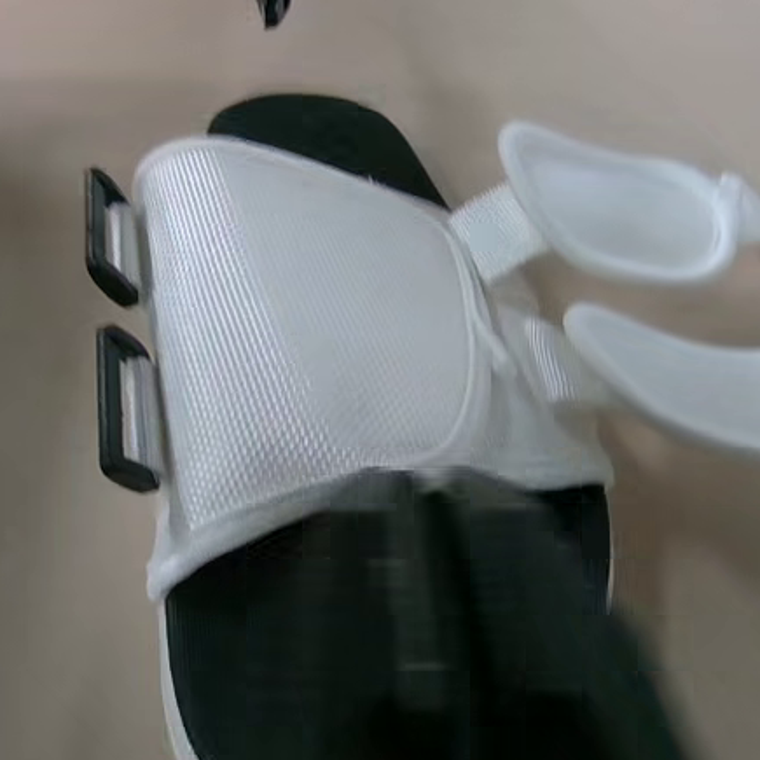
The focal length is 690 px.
Query: Can you estimate how wide the labelled strap seen at (500, 236) actually is (mm)? Format: JSON
Result: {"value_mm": 15}
